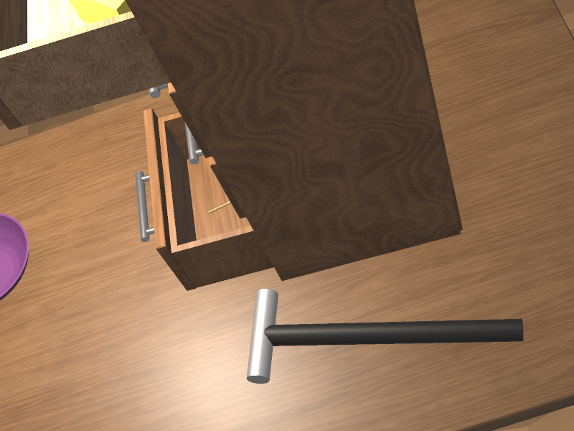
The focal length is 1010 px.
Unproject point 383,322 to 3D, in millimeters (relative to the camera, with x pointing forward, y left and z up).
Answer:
(1156, -110, -122)

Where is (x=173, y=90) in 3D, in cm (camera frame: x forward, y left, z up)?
(94.8, 10.7, 11.7)

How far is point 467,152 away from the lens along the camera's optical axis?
1268 millimetres

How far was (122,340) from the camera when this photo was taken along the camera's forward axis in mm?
1254

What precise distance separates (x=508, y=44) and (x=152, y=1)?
0.651 metres

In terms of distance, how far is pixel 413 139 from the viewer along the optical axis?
1.040m

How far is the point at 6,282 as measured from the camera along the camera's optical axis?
4.397 ft

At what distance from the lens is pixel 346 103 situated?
0.975 meters

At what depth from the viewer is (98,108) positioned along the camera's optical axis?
2622mm

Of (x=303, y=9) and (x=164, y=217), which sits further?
(x=164, y=217)

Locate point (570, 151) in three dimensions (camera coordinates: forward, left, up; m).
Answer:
(1.231, -0.346, 0.077)

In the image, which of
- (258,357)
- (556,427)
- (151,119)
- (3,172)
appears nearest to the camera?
(258,357)

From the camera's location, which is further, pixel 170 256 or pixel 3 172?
pixel 3 172

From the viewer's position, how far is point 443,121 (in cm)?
130.1

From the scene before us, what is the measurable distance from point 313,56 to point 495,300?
0.403m

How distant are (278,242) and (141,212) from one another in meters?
0.198

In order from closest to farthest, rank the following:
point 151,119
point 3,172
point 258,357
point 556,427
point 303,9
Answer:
point 303,9, point 258,357, point 151,119, point 3,172, point 556,427

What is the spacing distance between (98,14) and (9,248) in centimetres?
50.4

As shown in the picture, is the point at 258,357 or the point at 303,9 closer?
the point at 303,9

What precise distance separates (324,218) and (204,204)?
232 millimetres

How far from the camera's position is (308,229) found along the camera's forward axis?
115.2 centimetres

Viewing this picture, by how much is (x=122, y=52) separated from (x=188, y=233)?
0.396 metres

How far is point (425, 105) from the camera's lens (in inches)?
39.27
